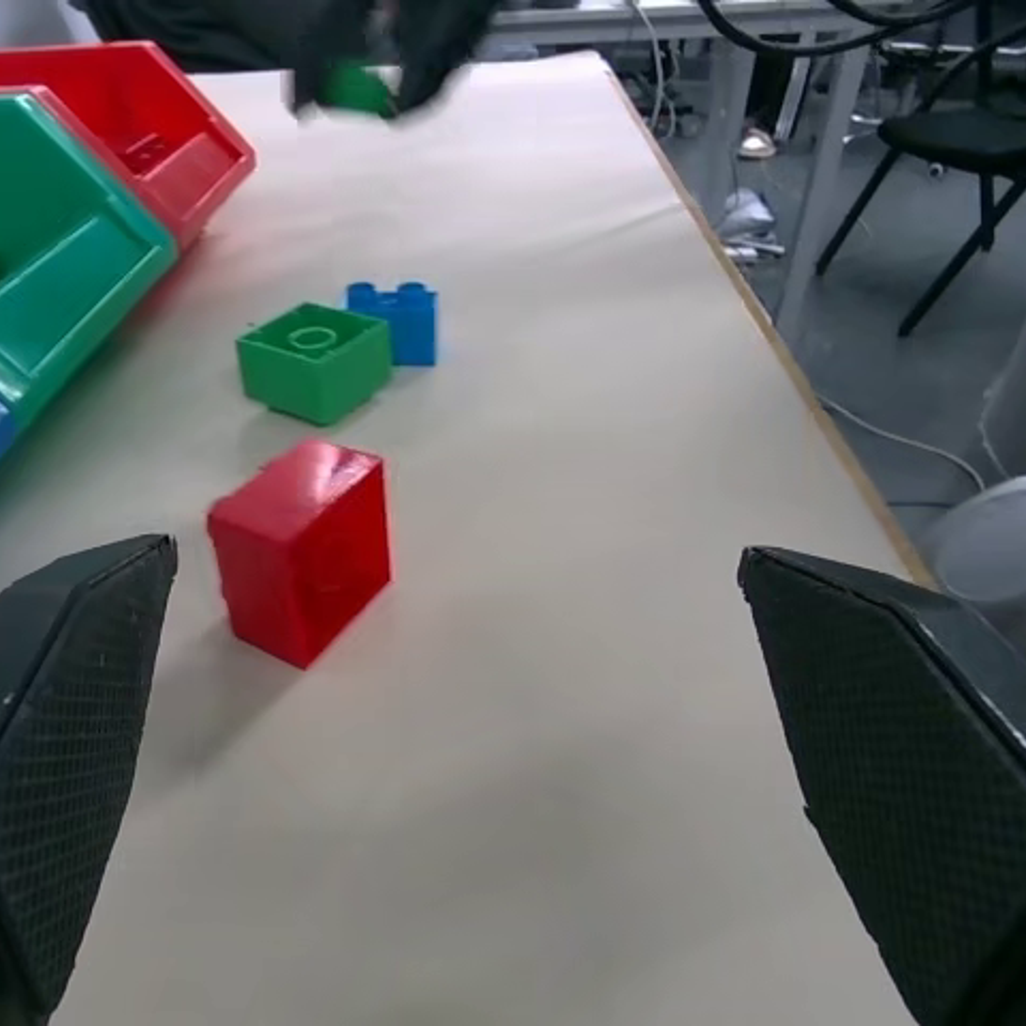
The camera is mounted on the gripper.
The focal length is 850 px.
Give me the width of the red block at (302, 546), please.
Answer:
Something like 4.4 cm.
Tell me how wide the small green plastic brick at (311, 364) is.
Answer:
I'd say 4.6 cm.
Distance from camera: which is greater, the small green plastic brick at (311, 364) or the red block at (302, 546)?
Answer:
The farther one is the small green plastic brick.
